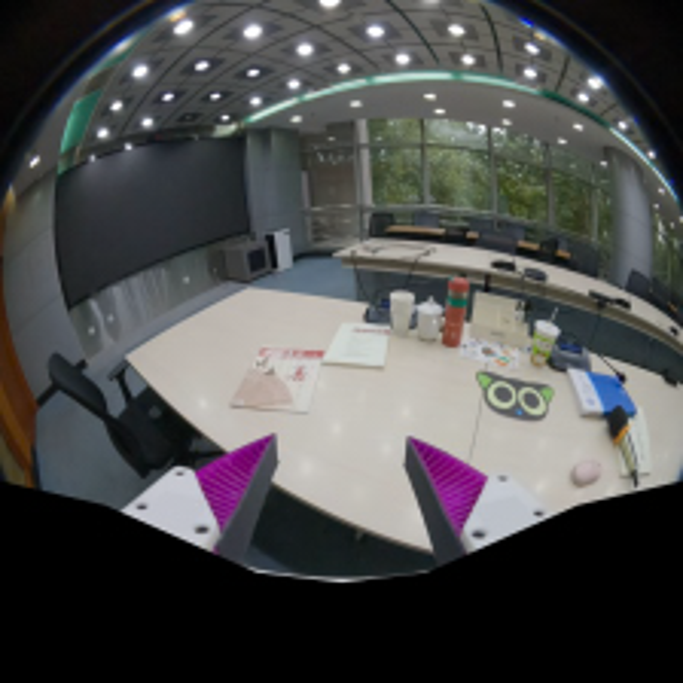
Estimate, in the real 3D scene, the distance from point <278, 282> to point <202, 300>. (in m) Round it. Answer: 1.3 meters
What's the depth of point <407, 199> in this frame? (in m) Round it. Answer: 4.7 meters
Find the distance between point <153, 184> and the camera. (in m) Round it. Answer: 2.7 meters
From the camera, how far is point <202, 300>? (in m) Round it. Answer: 3.8 meters
